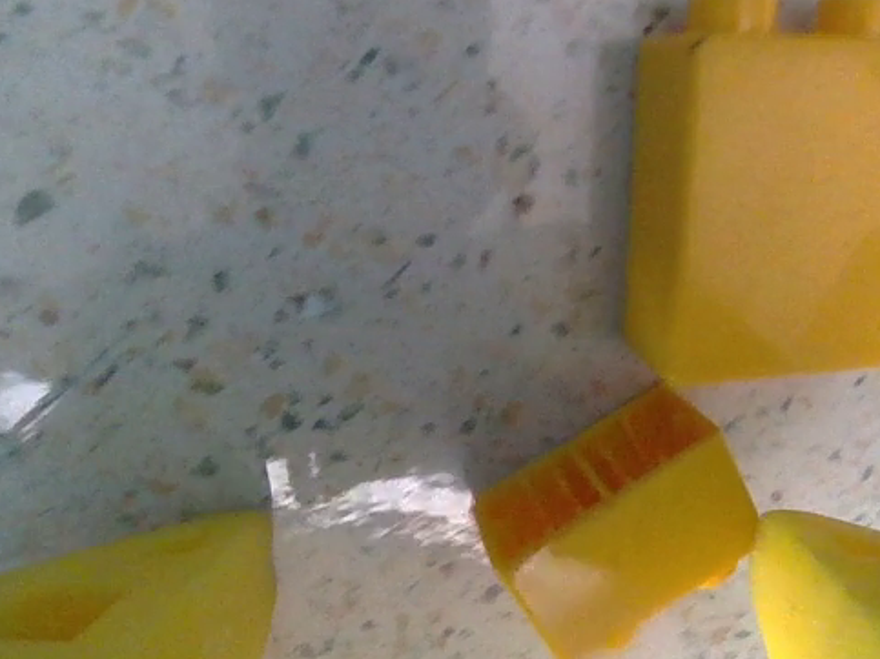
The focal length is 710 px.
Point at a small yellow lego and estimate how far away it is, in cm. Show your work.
Location: (614, 525)
Opposite edges: (513, 594), (732, 458)
Apparent size = sqrt((732 - 513)^2 + (594 - 458)^2) = 258 px
True size: about 3.2 cm
Depth = focal length * true size / apparent size = 710 * 3.2 / 258 = 8.8 cm
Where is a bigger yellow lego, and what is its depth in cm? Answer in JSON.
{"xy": [787, 202], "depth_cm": 7.6}
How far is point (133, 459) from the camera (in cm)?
8.6
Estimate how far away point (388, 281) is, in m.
0.086
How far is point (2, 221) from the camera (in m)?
0.076
